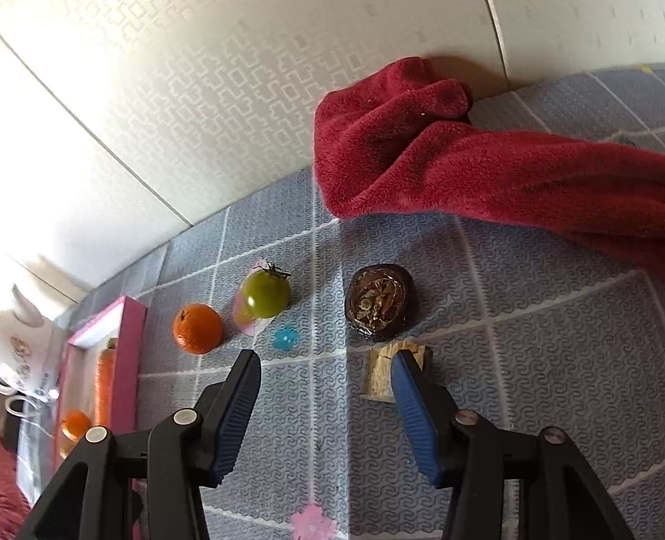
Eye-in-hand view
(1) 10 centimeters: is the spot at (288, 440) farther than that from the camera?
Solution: yes
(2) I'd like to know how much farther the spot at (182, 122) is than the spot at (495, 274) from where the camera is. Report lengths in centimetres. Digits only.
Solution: 9.1
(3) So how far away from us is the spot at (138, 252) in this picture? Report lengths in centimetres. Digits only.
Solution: 39.1
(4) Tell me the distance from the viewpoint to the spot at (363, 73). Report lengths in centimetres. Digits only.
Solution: 23.2
